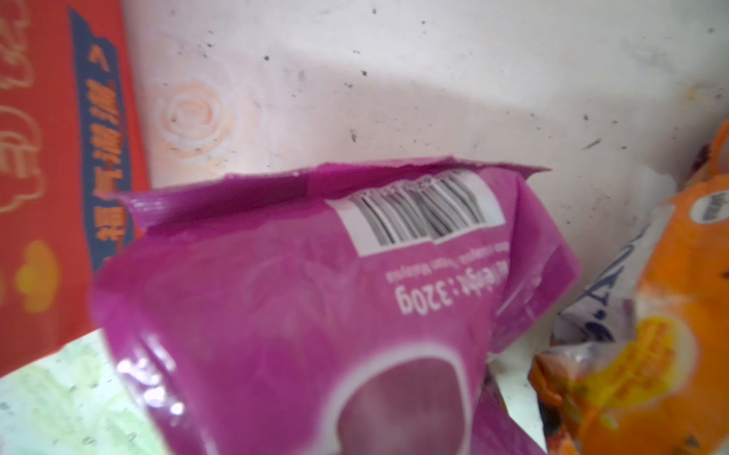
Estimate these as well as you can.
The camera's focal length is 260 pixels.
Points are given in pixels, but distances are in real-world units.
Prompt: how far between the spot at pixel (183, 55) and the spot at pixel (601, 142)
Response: About 0.229 meters.

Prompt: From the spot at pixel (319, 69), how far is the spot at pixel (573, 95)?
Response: Close to 0.138 meters.

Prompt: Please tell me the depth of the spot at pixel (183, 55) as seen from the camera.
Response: I'd estimate 0.131 meters.

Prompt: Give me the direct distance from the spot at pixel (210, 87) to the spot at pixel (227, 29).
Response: It's about 0.028 meters.

